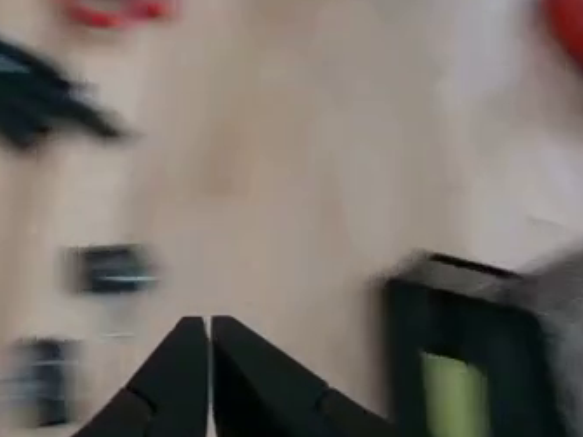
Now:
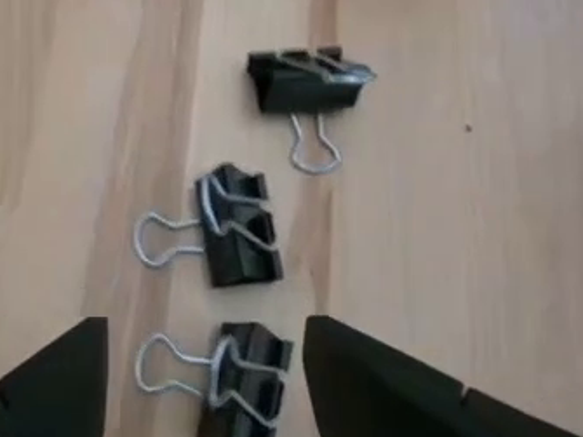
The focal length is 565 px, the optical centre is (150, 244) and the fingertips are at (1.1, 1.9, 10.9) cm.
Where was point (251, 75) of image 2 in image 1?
[74, 266]
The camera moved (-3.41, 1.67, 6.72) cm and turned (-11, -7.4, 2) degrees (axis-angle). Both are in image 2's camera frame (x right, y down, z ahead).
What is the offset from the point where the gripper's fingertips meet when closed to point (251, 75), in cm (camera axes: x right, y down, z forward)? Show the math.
Same point in image 1: (74, 266)
Lens distortion: small
Corrected for the turn = (74, 266) rotated by (11, 7.4, -2) degrees = (146, 158)
Shift in x = 146 − 251 = -105 px
Pixels from centre = 146 − 150 = -4 px
Depth = (focal length × move right − pixels from centre × move ahead) ÷ shift = (565 × (-3.41) − (-4) × 6.72) ÷ (-105) = (-1926.65 − (-26.88)) ÷ (-105) = -1899.77 ÷ (-105) = 18.1 cm
Right of the camera = (x − centre x) × depth ÷ focal length = (251 − 150) × 18.1 ÷ 565 = 3.2 cm
Down from the camera = (y − centre y) × depth ÷ focal length = (75 − 244) × 18.1 ÷ 565 = -5.4 cm
Offset = (right, down, depth) − fingertips = (3.2, -5.4, 18.1) − (1.1, 1.9, 10.9) = (2.1, -7.3, 7.2) cm
Between the fingers? no
